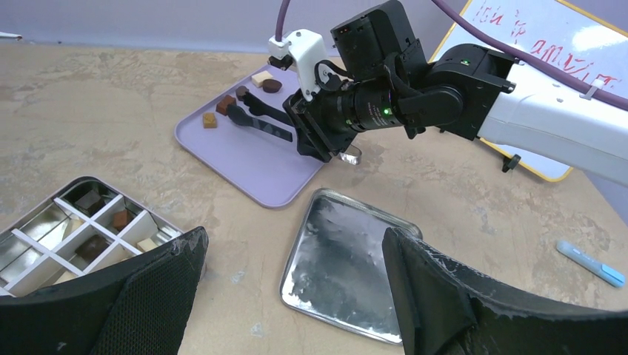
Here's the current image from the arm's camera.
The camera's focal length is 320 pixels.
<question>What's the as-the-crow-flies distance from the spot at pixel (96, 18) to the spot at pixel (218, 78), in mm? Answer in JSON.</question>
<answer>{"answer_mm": 225}</answer>
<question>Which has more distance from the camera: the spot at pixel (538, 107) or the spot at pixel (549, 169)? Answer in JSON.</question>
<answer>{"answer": "spot at pixel (549, 169)"}</answer>
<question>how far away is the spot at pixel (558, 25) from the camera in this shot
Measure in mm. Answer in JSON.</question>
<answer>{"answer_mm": 579}</answer>
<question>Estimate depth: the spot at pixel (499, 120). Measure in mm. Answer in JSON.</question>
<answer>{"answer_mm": 267}</answer>
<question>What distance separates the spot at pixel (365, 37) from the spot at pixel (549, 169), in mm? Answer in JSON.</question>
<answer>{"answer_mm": 542}</answer>
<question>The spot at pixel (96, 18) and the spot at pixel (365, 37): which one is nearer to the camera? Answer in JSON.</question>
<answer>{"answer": "spot at pixel (365, 37)"}</answer>
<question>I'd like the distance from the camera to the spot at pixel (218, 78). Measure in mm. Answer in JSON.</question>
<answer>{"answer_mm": 591}</answer>
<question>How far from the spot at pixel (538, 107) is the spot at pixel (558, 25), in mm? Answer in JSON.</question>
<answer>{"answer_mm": 486}</answer>
